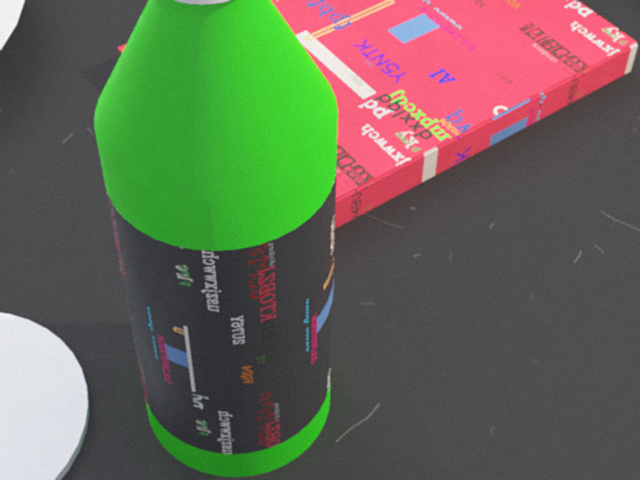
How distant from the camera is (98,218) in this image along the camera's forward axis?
46.8cm

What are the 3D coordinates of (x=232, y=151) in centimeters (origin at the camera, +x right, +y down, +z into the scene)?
(-2.2, -2.2, 28.3)

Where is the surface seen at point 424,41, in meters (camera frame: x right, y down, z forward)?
(0.048, -0.090, 0.521)

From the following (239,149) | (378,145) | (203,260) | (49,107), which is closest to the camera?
(239,149)

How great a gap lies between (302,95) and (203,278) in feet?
0.19

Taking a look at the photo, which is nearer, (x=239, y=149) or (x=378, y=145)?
(x=239, y=149)

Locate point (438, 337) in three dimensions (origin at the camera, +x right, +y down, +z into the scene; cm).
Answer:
(4.5, 3.7, 43.0)

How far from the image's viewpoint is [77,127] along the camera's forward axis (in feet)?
1.66

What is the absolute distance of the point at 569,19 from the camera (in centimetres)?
53.2

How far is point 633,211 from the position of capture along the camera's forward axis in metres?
0.47

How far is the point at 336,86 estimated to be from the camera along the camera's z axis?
19.66 inches

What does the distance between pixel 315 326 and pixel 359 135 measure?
0.15 meters

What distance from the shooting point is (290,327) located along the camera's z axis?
33.8 centimetres

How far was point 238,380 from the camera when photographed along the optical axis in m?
0.35

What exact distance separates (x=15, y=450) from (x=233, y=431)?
0.08 metres

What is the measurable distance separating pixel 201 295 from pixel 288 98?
6.4cm

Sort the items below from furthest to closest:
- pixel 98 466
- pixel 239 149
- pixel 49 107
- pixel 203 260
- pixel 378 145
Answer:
pixel 49 107 → pixel 378 145 → pixel 98 466 → pixel 203 260 → pixel 239 149

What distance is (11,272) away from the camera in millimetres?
449

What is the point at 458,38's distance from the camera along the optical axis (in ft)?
1.71

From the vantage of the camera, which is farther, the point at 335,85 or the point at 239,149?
the point at 335,85

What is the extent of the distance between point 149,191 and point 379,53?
0.24 meters

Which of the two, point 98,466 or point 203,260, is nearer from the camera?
point 203,260

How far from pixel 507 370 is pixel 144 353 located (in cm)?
13.9
